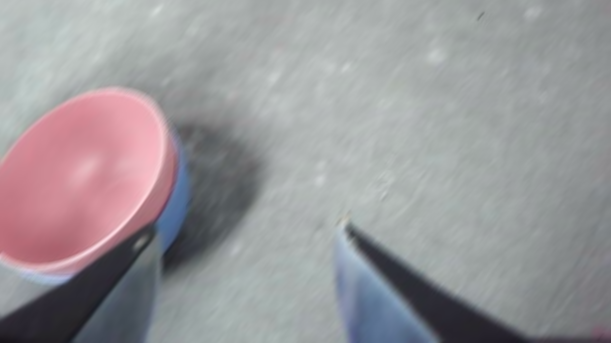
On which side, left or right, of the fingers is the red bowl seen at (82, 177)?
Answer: left
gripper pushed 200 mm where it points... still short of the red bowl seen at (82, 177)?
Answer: yes
